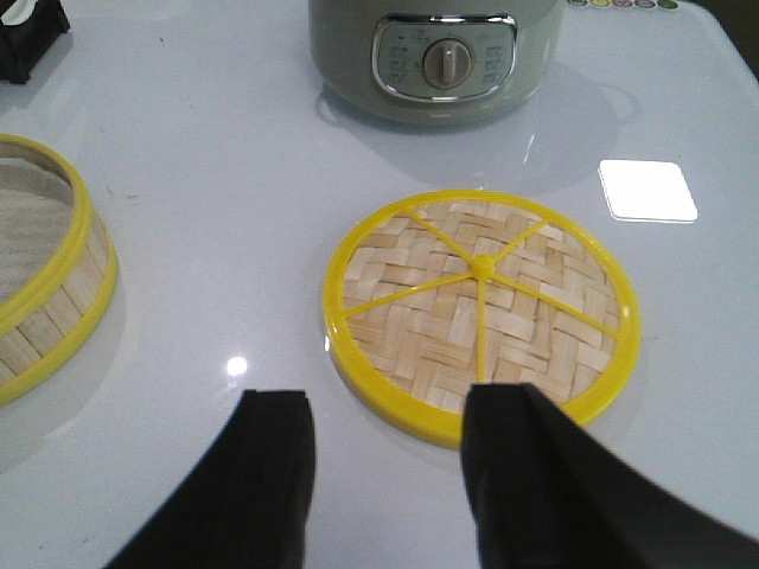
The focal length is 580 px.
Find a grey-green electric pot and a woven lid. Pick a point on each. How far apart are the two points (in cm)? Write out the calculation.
Grey-green electric pot: at (422, 62), depth ≈ 48.1 cm
Woven lid: at (457, 289), depth ≈ 39.0 cm
Offset in the image plane ≈ 18.4 cm
Depth offset = 48.1 − 39.0 = 9.1 cm
Total distance = √(offset in the image plane² + depth offset²) = √(18.4² + 9.1²) = 20.5 cm
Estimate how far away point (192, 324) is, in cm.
41.5
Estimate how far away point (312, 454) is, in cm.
10.4
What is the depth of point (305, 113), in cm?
57.9
